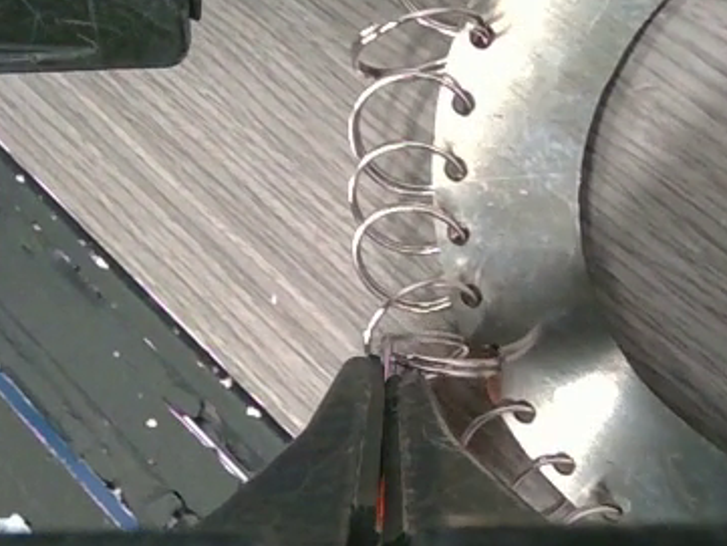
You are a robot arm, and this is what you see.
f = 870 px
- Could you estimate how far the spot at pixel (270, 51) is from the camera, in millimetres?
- ~173 mm
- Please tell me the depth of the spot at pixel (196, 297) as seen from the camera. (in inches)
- ~7.9 in
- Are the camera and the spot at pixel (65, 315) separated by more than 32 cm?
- no
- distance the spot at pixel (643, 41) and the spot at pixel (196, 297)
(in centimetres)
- ~11.4 cm
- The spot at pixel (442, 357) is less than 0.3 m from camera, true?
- yes
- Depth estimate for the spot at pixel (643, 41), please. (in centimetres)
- ~13.3 cm
